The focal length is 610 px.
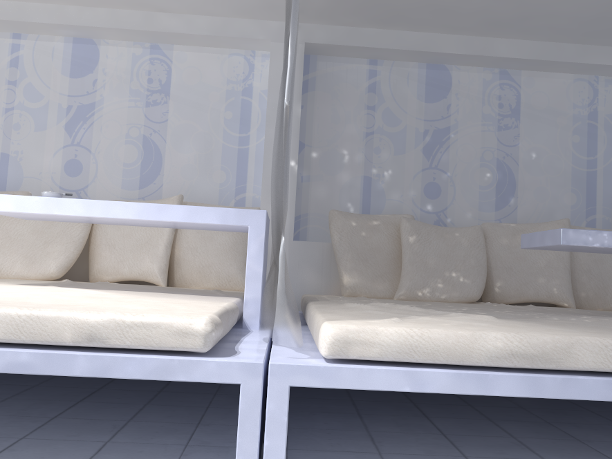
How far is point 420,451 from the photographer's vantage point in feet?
6.12

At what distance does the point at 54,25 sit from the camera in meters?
3.61

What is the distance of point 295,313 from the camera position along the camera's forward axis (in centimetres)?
161

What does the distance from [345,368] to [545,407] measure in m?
1.52

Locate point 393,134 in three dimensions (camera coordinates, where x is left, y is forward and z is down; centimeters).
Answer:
(-55, 382, -60)

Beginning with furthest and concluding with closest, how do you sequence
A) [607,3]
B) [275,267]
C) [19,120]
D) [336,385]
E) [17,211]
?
[19,120], [607,3], [17,211], [275,267], [336,385]

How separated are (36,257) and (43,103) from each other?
107cm

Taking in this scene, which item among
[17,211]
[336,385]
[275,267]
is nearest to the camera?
[336,385]

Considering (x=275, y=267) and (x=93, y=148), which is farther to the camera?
(x=93, y=148)

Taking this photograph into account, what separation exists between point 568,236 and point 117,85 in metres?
2.76

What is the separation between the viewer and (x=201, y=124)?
3.78m

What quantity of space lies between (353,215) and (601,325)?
67.5 inches

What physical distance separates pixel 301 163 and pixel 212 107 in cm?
65

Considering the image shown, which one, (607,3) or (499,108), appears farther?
(499,108)

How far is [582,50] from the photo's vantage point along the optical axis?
369cm

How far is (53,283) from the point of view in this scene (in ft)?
9.53

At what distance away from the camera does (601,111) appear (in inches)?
153

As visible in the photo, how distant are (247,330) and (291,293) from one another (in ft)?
2.32

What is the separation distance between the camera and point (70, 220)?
101 inches

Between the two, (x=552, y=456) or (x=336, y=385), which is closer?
(x=336, y=385)

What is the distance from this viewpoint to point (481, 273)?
3336 millimetres

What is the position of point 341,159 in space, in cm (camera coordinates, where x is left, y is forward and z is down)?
(-22, 380, -44)

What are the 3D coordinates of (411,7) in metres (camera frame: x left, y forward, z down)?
(-0.58, 3.34, -1.22)
